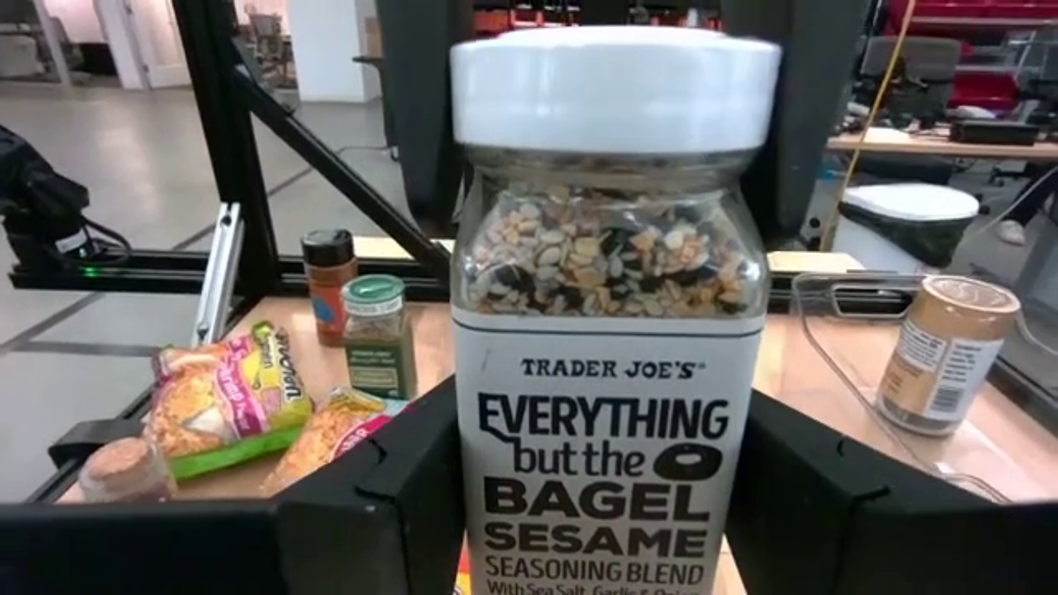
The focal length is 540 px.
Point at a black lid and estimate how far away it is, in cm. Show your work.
Location: (324, 242)
Opposite edges: (303, 248), (352, 248)
Size in pixels = 352 − 303 = 49 px
True size ≈ 4.3 cm
Distance = focal length × true size ÷ size in pixels = 540 × 4.3 ÷ 49 = 47.4 cm
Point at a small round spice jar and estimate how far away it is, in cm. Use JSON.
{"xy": [126, 476], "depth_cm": 29.8}
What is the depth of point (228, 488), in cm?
35.6
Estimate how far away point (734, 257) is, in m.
0.068
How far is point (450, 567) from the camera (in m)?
0.080
